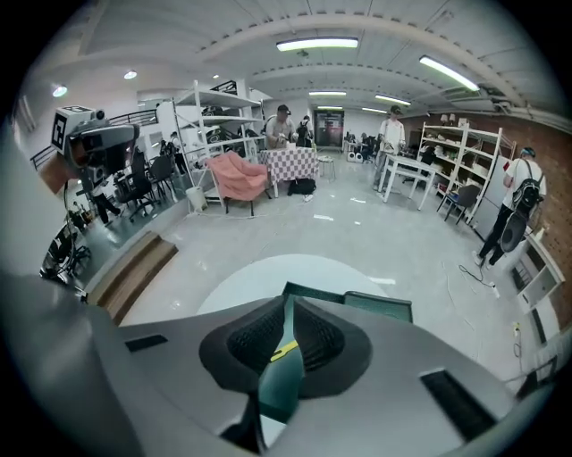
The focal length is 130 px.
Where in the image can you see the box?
(380, 306)

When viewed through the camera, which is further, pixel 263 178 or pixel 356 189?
pixel 356 189

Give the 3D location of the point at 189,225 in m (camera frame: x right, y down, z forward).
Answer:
(-1.739, -0.098, 2.042)

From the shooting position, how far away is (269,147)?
257.8 centimetres

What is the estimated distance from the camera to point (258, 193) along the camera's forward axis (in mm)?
2137

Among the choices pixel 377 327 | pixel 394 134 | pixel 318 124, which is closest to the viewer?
pixel 377 327

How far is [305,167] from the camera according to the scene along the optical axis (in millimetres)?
2438

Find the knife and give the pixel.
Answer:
(284, 351)

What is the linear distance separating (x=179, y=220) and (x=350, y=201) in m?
3.25

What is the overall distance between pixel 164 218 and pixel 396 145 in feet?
14.99

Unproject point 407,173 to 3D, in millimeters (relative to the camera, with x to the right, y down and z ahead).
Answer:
(2206, -1071, 1937)

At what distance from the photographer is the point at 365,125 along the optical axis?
4723mm

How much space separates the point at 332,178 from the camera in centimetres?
348.7

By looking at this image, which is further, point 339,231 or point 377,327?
point 339,231

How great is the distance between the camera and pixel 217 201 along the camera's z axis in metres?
2.47

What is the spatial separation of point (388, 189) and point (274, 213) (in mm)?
2124

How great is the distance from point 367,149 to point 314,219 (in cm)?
597.9

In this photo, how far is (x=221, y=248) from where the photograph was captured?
1571mm

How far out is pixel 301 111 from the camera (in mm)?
4738
